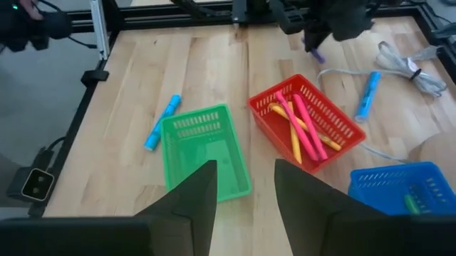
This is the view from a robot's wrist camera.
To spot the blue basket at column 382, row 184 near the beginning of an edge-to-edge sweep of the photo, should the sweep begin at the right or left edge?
right

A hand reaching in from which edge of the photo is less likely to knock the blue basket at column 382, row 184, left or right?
left

